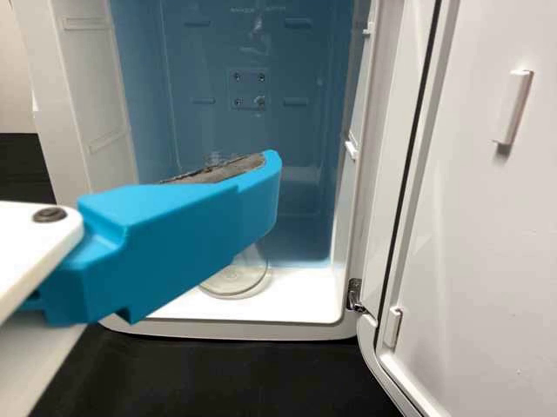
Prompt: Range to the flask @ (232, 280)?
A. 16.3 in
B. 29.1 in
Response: A

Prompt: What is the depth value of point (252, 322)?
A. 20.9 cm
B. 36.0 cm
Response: B

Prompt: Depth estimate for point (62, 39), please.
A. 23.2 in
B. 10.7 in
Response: B

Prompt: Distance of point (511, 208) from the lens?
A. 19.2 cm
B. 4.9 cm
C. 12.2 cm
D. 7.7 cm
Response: A

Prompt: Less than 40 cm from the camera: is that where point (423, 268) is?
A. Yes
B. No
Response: A

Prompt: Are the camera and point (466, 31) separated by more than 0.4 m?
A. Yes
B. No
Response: B

